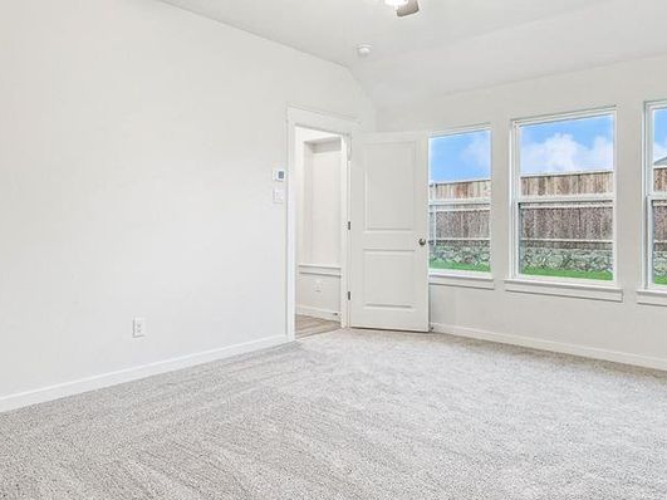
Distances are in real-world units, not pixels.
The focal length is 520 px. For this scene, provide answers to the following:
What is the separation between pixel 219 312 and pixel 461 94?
10.0 ft

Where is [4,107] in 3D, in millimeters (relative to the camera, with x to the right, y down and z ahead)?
(-1893, -825, 2953)

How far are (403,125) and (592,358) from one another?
283 cm

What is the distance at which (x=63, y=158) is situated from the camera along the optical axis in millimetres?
3221

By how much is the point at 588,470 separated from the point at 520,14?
3084 mm

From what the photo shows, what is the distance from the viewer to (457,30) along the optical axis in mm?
4141

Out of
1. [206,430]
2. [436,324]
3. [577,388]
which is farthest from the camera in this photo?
[436,324]

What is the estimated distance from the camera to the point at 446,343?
475 centimetres

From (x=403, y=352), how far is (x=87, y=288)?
2.50 meters

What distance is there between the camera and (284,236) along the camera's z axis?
466 centimetres

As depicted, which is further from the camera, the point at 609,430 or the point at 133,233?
the point at 133,233

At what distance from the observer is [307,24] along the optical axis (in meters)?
4.06

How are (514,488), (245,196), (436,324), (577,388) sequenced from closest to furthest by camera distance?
(514,488), (577,388), (245,196), (436,324)

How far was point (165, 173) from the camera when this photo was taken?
3.75 meters

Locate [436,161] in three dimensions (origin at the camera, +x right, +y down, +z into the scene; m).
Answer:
(1.08, -0.94, 5.40)

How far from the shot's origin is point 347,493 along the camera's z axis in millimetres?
2190

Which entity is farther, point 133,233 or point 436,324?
point 436,324

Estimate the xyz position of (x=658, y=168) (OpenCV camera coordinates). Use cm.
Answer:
(254, -64, 402)

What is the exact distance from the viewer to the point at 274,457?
98.4 inches

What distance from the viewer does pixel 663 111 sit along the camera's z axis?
3.99 meters

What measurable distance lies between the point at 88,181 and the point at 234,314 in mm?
1546

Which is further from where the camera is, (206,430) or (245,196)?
(245,196)

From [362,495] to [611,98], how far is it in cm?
366
